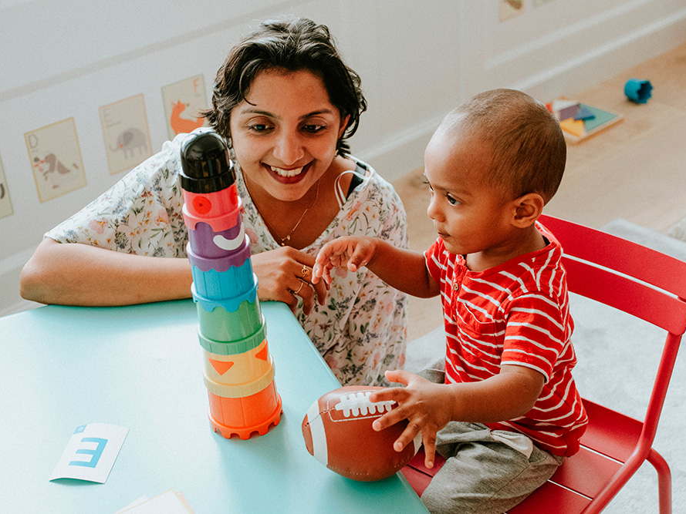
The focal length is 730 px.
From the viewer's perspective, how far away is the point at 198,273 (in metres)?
0.83

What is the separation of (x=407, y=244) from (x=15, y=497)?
92 centimetres

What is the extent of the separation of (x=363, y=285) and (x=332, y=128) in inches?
14.0

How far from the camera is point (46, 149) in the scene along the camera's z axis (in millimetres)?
2138

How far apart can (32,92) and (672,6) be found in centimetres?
351

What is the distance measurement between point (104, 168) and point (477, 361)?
1.55 meters

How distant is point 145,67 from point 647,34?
294cm

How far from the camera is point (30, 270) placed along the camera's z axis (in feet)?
3.80

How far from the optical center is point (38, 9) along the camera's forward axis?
6.44 ft

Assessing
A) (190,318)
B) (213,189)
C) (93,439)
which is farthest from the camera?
(190,318)

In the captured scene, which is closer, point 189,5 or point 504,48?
point 189,5

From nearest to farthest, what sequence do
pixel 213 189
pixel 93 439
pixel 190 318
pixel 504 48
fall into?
pixel 213 189, pixel 93 439, pixel 190 318, pixel 504 48

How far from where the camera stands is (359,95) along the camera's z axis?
1.39 metres

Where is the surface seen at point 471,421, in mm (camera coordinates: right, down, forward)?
(165, 210, 930)

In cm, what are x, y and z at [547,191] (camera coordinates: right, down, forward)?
(30, -10, 106)

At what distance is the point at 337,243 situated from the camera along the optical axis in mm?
1137

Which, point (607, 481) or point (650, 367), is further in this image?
point (650, 367)

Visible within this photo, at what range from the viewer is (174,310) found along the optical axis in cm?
115

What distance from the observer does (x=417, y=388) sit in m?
0.85

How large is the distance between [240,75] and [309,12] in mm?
1419

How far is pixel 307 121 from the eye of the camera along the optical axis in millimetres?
1278

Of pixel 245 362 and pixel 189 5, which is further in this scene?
pixel 189 5

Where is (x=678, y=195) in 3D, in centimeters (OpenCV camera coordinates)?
(137, -25, 298)
